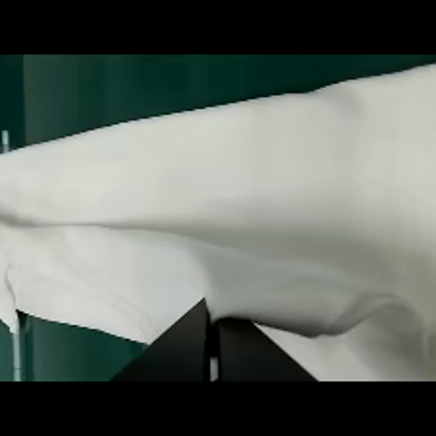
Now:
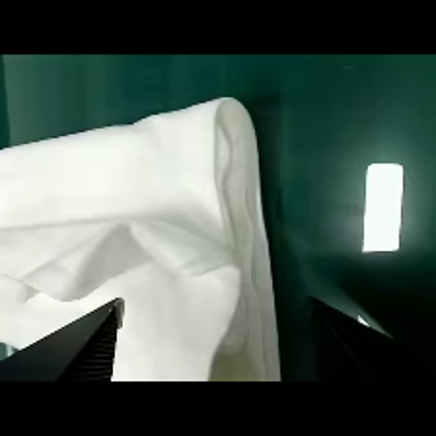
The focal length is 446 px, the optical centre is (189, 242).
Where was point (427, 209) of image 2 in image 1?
out of view
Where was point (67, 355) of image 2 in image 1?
on the gripper
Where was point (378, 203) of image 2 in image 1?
out of view
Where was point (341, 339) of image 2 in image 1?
on the gripper
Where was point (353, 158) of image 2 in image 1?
out of view
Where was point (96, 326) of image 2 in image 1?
on the gripper
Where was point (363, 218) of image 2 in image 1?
out of view
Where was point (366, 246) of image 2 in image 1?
out of view
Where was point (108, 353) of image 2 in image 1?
on the gripper
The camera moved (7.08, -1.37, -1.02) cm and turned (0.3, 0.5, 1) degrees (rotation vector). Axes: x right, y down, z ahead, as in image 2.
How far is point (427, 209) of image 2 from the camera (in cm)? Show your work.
In image 1: out of view, so can't triangulate
Depth ≈ 15.4 cm
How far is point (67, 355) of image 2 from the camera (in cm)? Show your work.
In image 1: it moves with the camera, so can't triangulate
Depth ≈ 12.2 cm
